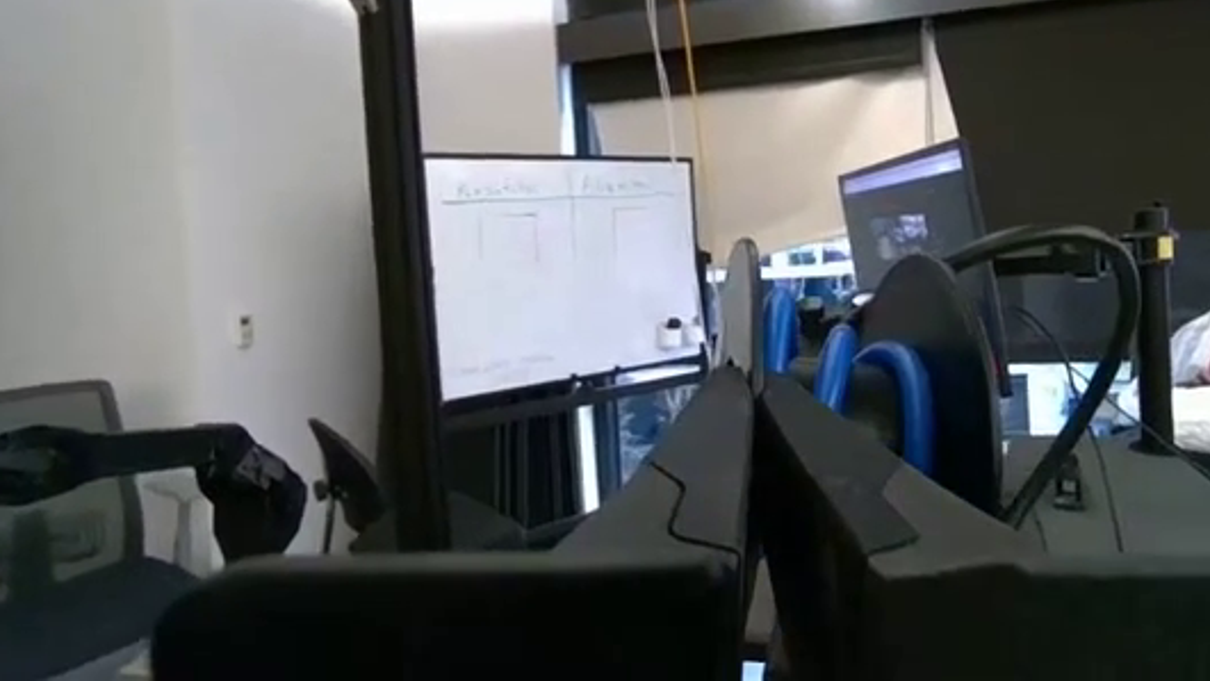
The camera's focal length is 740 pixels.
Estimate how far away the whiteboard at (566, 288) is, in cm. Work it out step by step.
Real size ≈ 90.3 cm
Endpoints: (557, 158), (572, 373)
Apparent size = √((572 - 557)² + (373 - 158)²) = 216 px
Distance = focal length · real size / apparent size = 740 · 90.3 / 216 = 309.4 cm
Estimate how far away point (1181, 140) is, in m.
2.94
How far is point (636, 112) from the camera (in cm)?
357.3
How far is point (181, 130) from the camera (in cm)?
245.2
